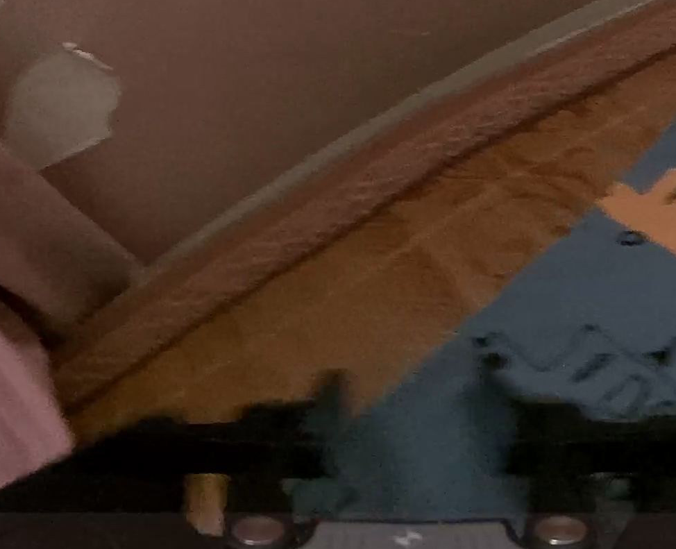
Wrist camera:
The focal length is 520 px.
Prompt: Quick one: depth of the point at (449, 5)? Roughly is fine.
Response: Around 29 centimeters.

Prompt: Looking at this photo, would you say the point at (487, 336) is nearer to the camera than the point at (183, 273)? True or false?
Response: True

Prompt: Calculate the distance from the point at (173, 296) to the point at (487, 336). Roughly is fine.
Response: Around 16 centimeters.

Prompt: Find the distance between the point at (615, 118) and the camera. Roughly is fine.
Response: Depth: 21 centimeters.

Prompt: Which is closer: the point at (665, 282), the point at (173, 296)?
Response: The point at (665, 282) is nearer the lens.

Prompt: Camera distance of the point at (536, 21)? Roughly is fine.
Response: 31 centimeters or so.

